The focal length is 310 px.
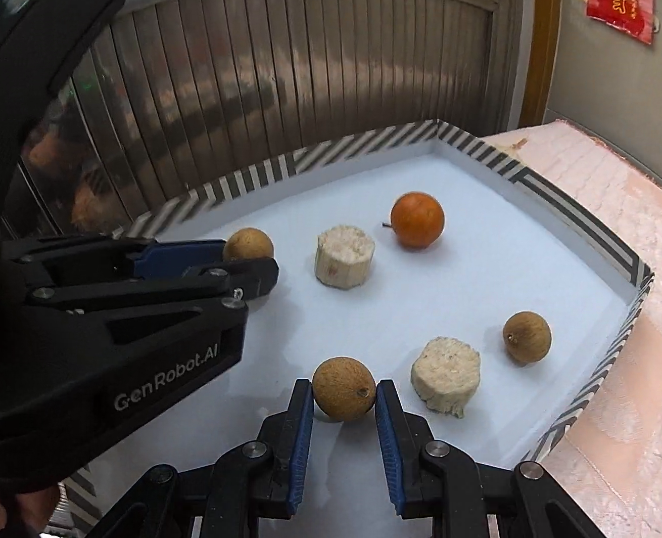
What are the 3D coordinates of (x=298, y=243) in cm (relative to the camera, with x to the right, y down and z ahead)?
(-2.0, -1.6, 19.7)

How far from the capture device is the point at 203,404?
0.127 meters

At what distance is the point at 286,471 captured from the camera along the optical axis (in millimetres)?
65

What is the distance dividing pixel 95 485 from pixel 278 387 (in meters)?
0.117

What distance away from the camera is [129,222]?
28.4 centimetres

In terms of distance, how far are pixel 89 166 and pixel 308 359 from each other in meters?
0.289

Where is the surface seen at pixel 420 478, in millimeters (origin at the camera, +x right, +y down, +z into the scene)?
(22, 51, 62)

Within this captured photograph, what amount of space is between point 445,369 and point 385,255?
87 millimetres

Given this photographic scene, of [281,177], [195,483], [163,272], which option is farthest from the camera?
[281,177]

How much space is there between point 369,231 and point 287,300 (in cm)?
7.2

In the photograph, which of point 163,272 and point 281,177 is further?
point 281,177

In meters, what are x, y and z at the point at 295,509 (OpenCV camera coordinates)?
(-0.009, 0.059, 0.060)

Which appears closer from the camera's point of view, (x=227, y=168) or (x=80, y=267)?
(x=80, y=267)

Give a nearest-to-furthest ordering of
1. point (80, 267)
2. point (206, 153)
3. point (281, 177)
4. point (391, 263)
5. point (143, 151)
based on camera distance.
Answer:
1. point (80, 267)
2. point (391, 263)
3. point (281, 177)
4. point (143, 151)
5. point (206, 153)

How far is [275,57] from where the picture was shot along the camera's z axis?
11.03 inches

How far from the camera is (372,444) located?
0.111m

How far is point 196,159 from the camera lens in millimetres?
301

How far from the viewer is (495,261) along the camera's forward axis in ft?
0.582

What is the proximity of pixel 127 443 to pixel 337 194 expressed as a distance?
0.214 m

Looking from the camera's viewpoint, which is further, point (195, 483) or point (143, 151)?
point (143, 151)

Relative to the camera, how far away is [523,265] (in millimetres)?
174

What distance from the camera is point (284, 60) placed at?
28.8cm

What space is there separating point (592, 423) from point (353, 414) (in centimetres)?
12.6
